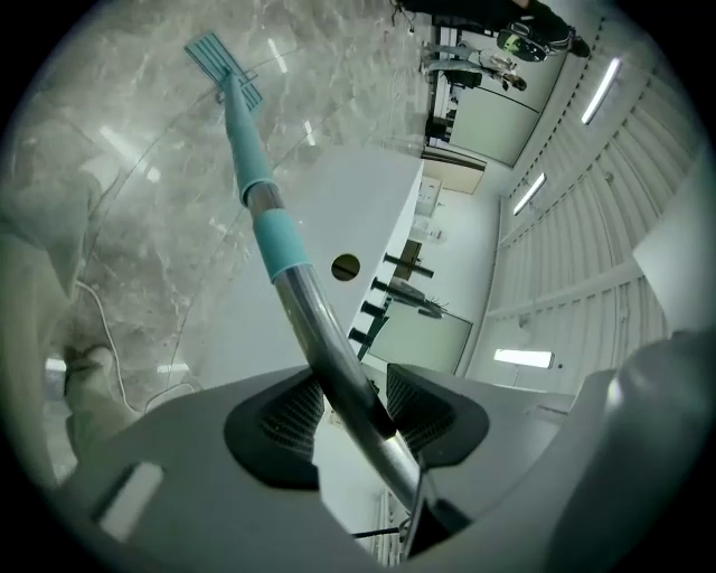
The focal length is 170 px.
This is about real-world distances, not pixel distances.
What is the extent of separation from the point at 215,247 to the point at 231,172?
0.282m

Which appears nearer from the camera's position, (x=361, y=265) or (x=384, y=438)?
(x=384, y=438)

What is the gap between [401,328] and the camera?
3552mm

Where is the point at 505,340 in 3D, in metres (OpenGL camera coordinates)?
(2.655, -1.005, -2.385)

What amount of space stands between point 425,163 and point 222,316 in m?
5.217

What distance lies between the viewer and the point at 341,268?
0.608 metres

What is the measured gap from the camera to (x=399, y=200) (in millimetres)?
650

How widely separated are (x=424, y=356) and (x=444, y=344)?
0.522m

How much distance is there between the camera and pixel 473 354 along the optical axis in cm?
304.7

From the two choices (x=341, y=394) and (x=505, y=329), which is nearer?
(x=341, y=394)

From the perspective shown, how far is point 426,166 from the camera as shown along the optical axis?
12.502 ft

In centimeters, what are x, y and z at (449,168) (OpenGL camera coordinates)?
(244.3, 312.3, -364.9)

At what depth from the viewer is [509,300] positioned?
2.720 m

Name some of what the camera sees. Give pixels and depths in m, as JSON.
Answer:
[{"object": "pole", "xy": [335, 359], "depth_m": 0.096}, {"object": "teal sleeve", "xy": [278, 242], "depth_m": 0.102}]

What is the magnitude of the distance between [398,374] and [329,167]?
96.5 centimetres

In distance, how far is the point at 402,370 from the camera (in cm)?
9.6

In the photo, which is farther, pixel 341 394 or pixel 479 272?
pixel 479 272

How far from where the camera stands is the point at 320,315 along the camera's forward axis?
10.1cm
